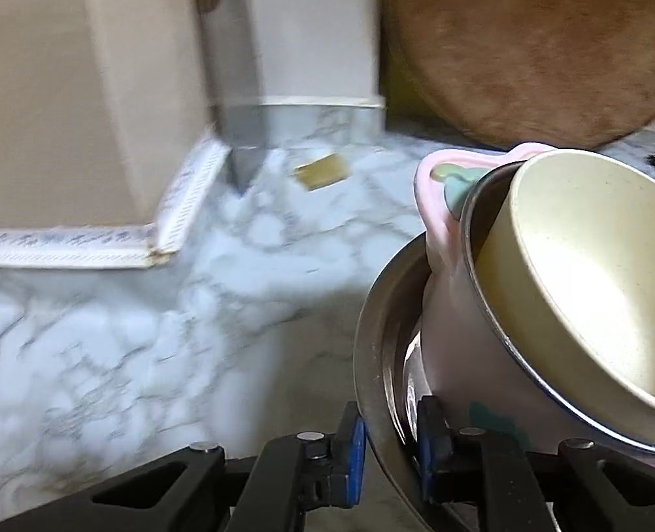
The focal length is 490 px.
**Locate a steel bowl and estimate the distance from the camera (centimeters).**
(380, 353), 14.3 cm

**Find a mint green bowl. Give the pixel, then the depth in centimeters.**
Not visible.

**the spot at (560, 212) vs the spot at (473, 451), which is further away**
spot at (560, 212)

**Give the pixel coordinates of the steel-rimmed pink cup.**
(462, 360)

